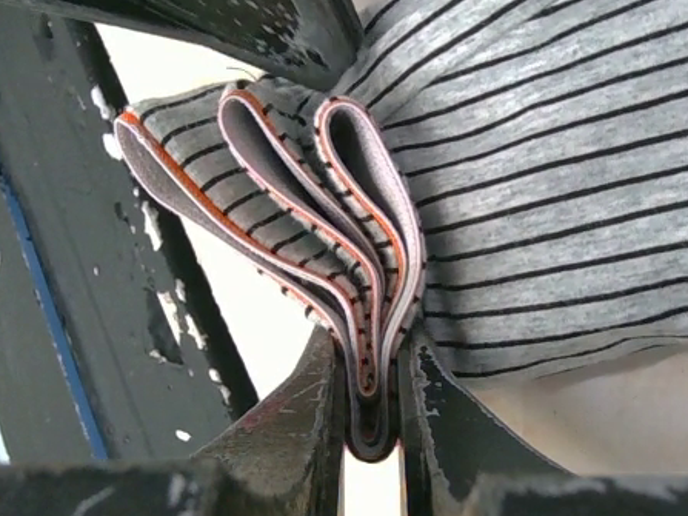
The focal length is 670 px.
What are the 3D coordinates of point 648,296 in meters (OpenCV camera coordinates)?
(0.056, 0.007, 0.119)

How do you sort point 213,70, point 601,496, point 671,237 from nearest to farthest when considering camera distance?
point 601,496
point 671,237
point 213,70

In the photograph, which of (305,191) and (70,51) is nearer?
(305,191)

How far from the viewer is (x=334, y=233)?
13.1 cm

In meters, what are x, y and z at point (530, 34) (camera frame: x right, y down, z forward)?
(0.038, -0.045, 0.130)

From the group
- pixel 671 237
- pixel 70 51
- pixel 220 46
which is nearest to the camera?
pixel 671 237

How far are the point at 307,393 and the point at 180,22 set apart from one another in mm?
78

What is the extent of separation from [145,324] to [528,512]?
0.197m

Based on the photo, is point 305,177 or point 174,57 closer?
point 305,177

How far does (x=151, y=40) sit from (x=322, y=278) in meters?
0.122

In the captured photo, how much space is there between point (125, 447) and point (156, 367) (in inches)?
1.26

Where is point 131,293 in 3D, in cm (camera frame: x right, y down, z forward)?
(-6.7, 1.1, 22.0)

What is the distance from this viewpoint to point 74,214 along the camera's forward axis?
23.7 centimetres

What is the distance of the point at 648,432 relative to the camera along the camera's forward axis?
0.408 feet

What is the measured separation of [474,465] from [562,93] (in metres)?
0.081

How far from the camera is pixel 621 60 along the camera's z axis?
11.9 cm

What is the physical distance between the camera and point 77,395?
9.20 inches

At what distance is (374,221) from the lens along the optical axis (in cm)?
13.2

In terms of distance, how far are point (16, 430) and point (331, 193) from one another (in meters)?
0.188

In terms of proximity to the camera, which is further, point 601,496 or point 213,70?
point 213,70

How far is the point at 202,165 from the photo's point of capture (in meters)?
0.136

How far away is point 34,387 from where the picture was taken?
0.248 meters

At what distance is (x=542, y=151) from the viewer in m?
0.129
